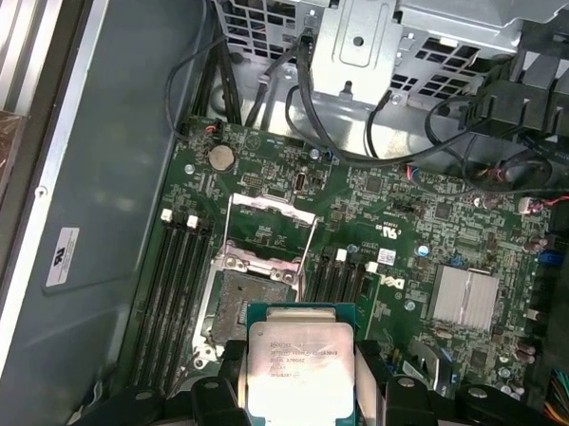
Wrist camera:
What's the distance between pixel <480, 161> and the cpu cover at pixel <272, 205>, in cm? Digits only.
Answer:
17.6
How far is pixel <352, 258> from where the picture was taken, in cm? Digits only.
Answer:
27.9
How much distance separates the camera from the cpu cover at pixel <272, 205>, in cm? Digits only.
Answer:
30.0
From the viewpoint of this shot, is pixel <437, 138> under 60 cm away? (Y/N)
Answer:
Y
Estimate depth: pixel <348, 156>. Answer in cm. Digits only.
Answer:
29.1
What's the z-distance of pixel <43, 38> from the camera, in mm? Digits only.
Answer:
336
